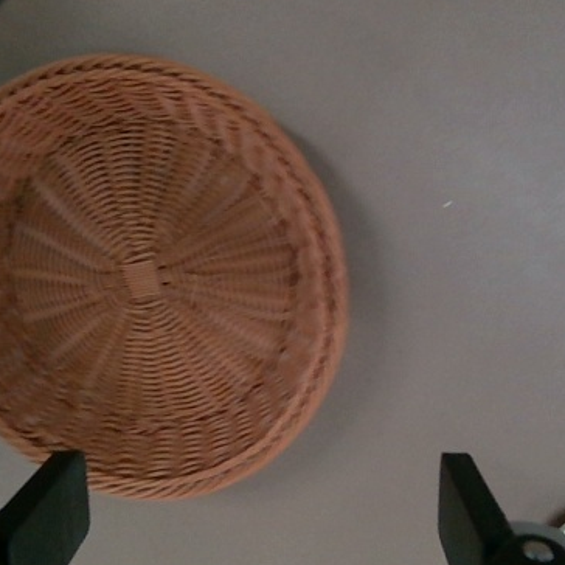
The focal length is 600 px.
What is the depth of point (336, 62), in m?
0.39
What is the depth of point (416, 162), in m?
0.40
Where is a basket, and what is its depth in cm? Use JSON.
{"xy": [134, 273], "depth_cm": 42.2}
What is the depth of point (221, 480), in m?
0.40
